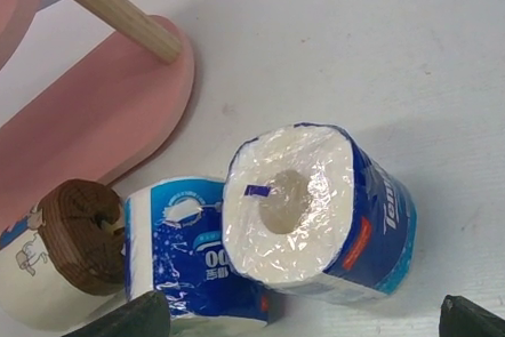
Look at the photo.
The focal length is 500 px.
How much farther forward along the tool axis is the blue-and-white roll at 318,210 than the fingertips? Write numbers in words.
=> Five inches.
